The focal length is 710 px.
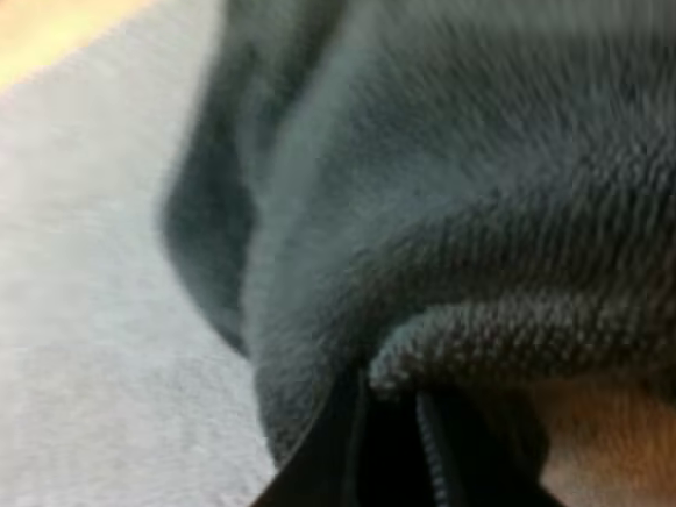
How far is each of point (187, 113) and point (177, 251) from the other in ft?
0.17

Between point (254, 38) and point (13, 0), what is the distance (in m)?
0.15

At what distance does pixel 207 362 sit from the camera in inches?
9.28

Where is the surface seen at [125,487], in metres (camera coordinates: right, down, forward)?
(-0.071, 0.078, 0.240)

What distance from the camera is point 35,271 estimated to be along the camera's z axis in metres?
0.28

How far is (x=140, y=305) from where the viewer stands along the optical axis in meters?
0.25

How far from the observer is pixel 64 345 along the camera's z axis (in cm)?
26.7

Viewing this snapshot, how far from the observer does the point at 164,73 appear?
0.27 metres

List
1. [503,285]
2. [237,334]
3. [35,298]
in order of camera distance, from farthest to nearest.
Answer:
1. [35,298]
2. [237,334]
3. [503,285]

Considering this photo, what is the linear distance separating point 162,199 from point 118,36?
3.04 inches

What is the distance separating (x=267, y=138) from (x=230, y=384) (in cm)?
8.0

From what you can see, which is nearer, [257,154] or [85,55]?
[257,154]

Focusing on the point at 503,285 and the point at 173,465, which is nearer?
the point at 503,285

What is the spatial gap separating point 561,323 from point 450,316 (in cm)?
1.9

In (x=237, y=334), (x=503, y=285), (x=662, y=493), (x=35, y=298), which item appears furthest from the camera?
(x=35, y=298)

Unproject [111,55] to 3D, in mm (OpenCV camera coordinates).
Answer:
(-90, -79, 288)

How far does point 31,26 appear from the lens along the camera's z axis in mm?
316

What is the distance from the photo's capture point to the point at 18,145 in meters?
0.30

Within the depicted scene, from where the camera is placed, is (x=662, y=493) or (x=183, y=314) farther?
(x=183, y=314)

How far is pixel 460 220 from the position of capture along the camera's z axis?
13.3 centimetres

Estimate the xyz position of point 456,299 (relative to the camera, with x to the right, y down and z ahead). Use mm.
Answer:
(21, 8, 126)

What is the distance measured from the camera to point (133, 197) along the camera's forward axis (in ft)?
0.88

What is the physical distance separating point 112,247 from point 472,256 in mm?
175
